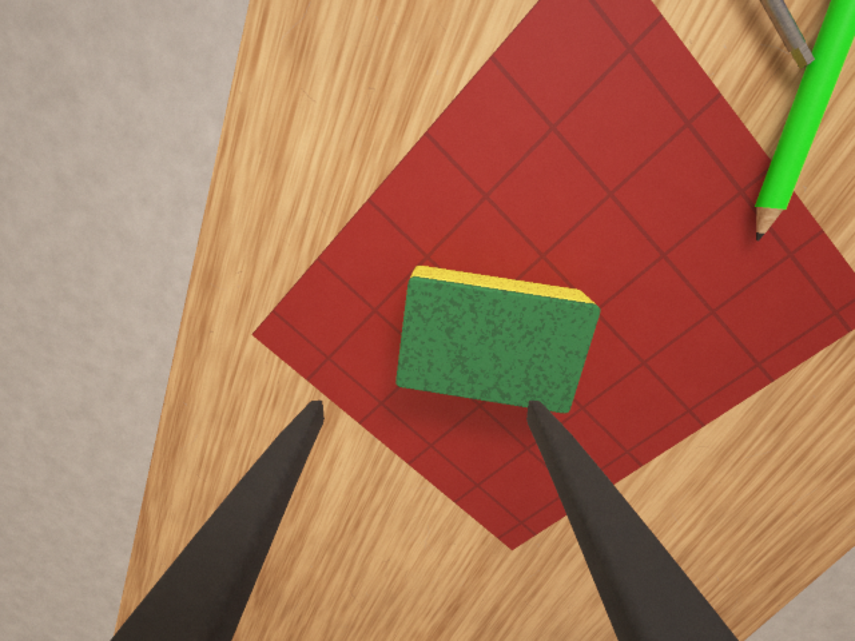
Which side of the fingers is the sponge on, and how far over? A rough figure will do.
Around 39 mm to the right.
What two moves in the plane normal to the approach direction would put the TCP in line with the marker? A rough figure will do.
187 mm to the right and 95 mm up, then it's aligned.
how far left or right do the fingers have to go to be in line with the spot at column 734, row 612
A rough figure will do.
254 mm to the right.
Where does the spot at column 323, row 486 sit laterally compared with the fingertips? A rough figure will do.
For the spot at column 323, row 486: 81 mm to the left.
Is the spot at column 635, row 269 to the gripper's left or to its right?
I'd say right.
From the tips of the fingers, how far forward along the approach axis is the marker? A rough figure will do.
112 mm or so.
